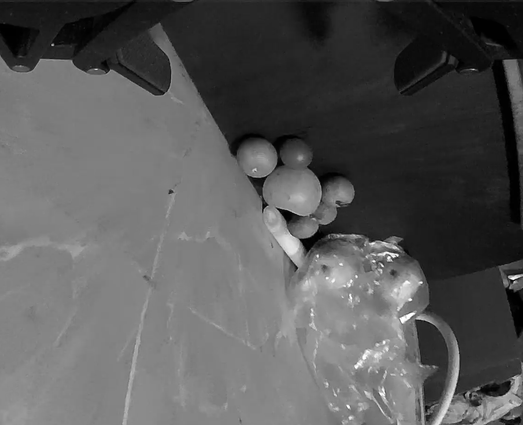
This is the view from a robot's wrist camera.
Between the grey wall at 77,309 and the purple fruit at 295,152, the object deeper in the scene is the purple fruit.
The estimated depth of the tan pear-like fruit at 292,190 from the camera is 10.9 inches.
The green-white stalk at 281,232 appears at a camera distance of 13.5 inches.
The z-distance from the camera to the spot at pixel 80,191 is 5.3 inches.
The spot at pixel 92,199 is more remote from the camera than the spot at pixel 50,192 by 0.9 inches.
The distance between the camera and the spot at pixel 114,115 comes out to 6.3 inches.
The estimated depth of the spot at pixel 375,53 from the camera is 8.1 inches.
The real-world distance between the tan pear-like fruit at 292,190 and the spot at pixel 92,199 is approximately 6.6 inches.
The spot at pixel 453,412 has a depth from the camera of 40.3 inches.
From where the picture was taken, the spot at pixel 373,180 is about 12.0 inches away.
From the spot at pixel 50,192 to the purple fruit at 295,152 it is 7.4 inches.
